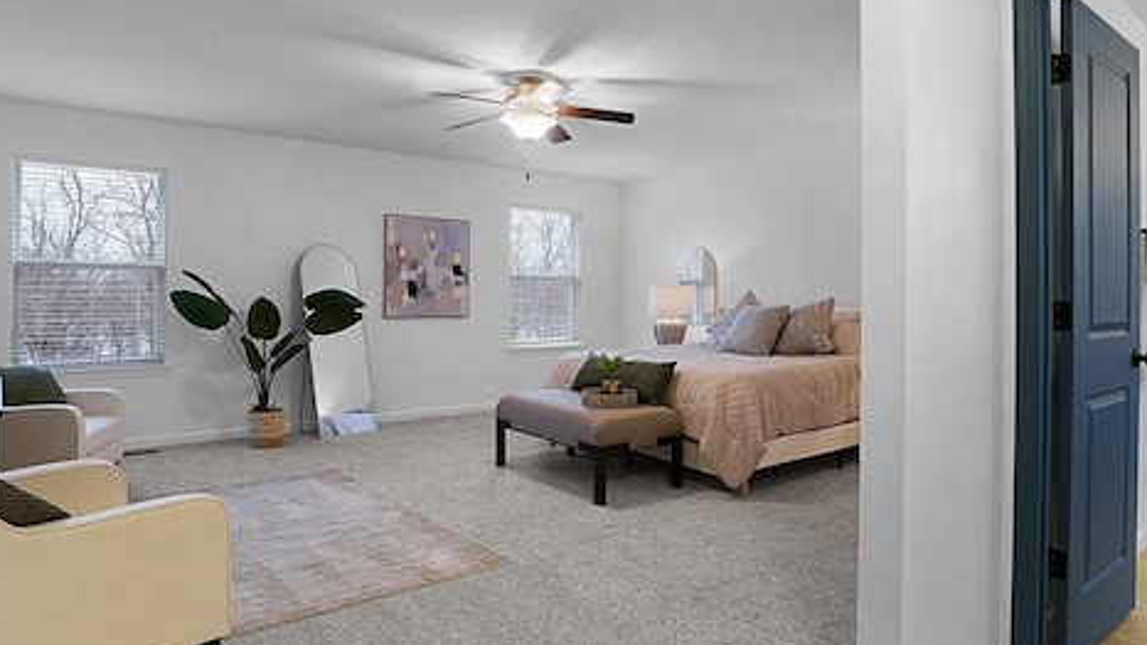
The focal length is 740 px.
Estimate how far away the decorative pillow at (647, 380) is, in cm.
450.8
